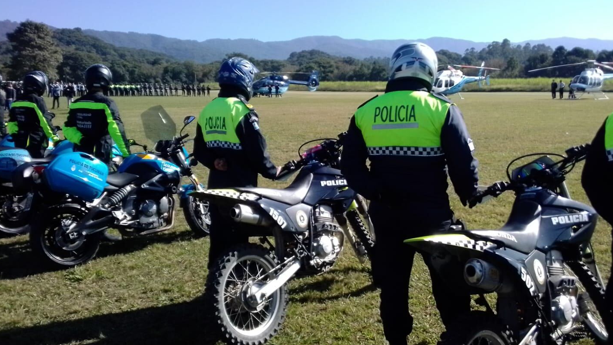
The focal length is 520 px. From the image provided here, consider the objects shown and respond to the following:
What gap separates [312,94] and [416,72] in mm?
64374

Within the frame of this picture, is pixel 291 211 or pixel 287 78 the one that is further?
pixel 287 78

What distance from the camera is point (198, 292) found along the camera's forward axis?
4809 millimetres

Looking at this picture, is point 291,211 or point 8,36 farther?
point 8,36

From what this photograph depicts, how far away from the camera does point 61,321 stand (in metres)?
4.27

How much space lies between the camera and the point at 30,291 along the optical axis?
4.88 meters

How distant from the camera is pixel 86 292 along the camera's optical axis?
16.0 ft

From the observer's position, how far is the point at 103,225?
214 inches

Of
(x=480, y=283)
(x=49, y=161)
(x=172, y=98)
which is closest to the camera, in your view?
(x=480, y=283)

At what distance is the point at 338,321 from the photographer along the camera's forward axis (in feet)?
13.6

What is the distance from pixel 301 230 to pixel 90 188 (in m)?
2.56

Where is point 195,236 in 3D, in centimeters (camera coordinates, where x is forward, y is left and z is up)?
(653, 138, -80)

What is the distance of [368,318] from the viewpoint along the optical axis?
164 inches

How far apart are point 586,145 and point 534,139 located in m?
12.7

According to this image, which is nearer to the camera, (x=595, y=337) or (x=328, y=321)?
(x=595, y=337)

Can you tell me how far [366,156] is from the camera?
3093mm

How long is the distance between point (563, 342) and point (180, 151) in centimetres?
480

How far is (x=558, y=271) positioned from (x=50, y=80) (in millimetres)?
60876

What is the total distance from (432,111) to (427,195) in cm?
46

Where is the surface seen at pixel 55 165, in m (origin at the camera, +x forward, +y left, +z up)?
(5.24, 2.50, 0.07)

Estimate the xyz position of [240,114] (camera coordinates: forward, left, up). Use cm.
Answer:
(401, 51, 45)

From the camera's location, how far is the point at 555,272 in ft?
9.70

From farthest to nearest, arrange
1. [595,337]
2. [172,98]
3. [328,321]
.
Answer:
[172,98], [328,321], [595,337]
